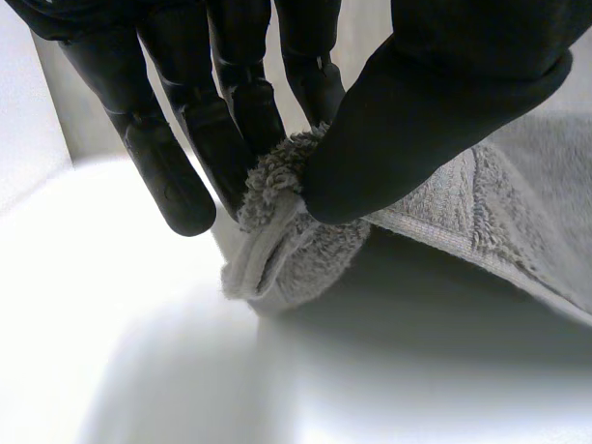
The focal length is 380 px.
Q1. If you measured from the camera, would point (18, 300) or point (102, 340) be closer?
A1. Point (102, 340)

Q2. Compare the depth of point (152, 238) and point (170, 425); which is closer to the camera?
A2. Point (170, 425)

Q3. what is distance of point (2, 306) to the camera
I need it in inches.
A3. 17in

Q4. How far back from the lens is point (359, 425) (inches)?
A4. 10in

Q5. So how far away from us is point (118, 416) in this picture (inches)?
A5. 11in

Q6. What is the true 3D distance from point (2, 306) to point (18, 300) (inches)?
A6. 1in

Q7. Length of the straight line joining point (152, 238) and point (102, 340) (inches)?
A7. 12in

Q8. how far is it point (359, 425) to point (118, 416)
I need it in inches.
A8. 7in

